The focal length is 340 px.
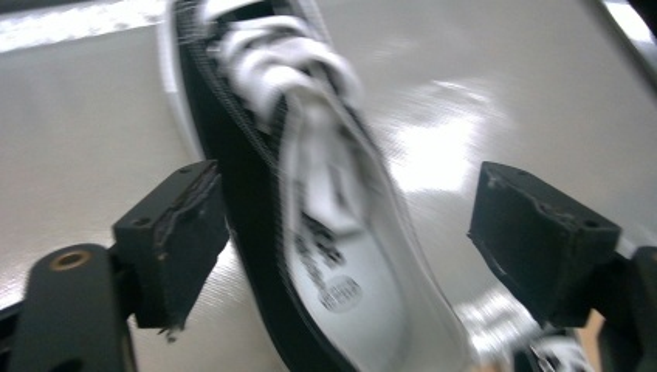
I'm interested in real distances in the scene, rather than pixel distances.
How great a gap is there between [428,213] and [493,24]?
0.324 meters

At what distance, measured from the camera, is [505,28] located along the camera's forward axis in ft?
1.652

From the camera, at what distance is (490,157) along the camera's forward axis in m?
0.431

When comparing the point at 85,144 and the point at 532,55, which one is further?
the point at 532,55

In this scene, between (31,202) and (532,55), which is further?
(532,55)

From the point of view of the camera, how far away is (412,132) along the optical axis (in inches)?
16.69

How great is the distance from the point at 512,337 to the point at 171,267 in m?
0.371

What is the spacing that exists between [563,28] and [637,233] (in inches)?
12.73

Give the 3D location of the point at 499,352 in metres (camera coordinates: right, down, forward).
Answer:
(0.178, 0.173, 0.347)

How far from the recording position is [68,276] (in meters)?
0.062

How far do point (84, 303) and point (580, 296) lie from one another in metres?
0.098

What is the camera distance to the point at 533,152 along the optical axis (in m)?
0.444

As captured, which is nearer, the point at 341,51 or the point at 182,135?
the point at 182,135

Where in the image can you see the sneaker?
(326, 233)

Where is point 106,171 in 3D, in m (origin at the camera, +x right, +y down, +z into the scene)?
(-0.233, -0.016, 0.350)

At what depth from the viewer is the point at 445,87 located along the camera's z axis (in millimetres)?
453

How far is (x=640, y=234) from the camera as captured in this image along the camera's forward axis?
43.3 cm

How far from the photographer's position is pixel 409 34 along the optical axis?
47.0cm
